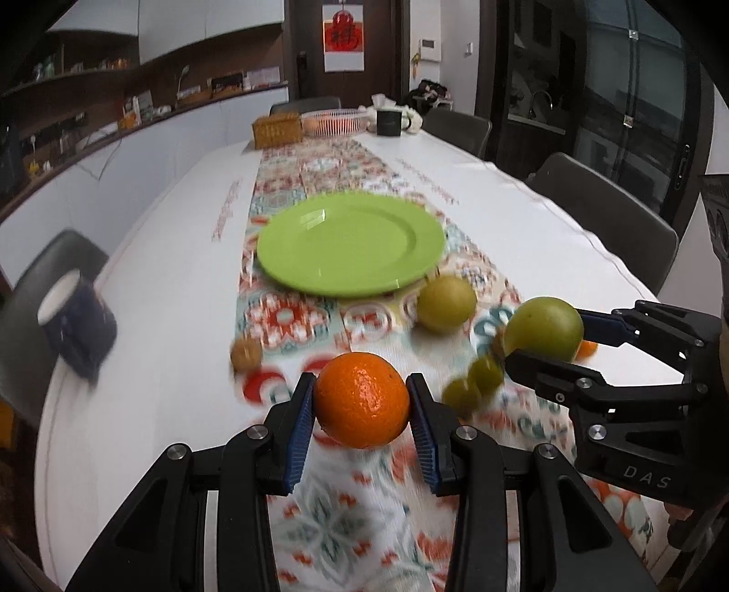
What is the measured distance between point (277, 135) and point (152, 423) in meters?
0.874

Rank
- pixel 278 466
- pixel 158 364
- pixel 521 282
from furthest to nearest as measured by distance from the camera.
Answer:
pixel 521 282 > pixel 158 364 > pixel 278 466

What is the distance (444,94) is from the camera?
5.400 ft

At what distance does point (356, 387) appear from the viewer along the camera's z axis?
97 millimetres

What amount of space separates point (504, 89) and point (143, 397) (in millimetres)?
2271

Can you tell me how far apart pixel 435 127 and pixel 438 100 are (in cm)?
122.8

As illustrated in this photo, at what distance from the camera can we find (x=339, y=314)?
0.255 metres

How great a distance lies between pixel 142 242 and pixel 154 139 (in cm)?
147.6

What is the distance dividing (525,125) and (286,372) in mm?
2395

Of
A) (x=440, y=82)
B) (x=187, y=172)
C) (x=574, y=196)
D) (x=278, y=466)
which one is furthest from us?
(x=440, y=82)

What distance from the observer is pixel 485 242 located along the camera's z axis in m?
0.341

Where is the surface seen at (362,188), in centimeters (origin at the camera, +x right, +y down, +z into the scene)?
(0.3, -21.5, 46.4)

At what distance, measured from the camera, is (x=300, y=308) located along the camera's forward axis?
0.262m

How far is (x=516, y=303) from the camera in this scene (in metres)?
0.261

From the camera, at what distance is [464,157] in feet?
2.171

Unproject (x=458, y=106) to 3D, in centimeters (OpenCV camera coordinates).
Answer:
(74.5, -156.5, 164.1)

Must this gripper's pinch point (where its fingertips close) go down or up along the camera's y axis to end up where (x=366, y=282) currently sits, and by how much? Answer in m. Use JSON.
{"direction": "up", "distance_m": 0.060}

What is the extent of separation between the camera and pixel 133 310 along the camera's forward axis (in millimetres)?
265

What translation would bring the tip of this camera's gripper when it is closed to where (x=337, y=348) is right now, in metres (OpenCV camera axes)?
(-0.019, -0.003, 0.098)

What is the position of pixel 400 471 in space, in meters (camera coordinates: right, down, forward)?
(0.025, 0.105, 0.159)

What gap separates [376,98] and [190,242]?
930 millimetres

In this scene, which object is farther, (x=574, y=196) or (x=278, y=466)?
(x=574, y=196)

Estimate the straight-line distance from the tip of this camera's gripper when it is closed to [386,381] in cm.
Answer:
3.1

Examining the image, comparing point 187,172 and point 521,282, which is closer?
point 521,282

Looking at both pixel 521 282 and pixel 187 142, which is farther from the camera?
pixel 187 142

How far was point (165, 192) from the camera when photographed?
57.8cm

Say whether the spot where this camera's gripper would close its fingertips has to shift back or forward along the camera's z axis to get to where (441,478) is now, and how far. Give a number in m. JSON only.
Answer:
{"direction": "back", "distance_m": 0.066}
